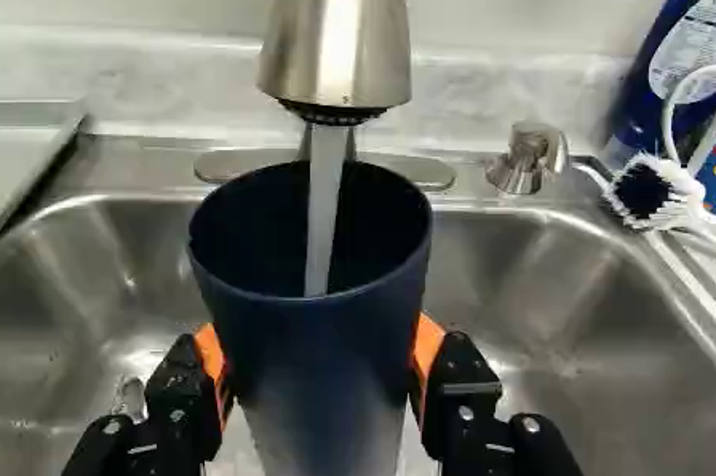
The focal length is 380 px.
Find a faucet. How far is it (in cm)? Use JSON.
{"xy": [536, 168], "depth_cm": 36.9}
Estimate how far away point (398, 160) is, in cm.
40.0
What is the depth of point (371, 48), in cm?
11.4
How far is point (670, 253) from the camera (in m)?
0.33
